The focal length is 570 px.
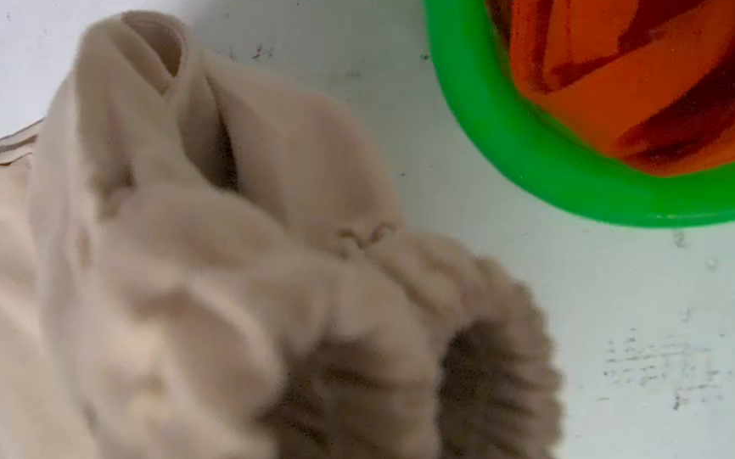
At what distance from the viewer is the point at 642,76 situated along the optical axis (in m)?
0.153

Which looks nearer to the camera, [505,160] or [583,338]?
[505,160]

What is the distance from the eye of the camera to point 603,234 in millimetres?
258

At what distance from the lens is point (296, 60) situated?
0.292m

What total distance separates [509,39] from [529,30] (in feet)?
0.048

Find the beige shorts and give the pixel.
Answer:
[215,355]

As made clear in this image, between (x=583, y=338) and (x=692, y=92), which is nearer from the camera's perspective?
(x=692, y=92)

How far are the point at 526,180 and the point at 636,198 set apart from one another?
29 mm

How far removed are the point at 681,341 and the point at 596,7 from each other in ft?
0.507

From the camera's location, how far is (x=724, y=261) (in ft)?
0.813

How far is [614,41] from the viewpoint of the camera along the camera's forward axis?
15.5cm

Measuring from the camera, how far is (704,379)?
0.814 ft

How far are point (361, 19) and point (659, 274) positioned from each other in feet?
0.570

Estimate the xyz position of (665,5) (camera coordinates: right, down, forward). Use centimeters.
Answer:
(8.1, -5.8, 16.6)

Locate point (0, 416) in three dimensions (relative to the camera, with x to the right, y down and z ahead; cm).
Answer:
(-22.2, 10.6, 32.6)

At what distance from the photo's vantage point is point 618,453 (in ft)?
0.834

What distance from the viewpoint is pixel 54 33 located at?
326 millimetres
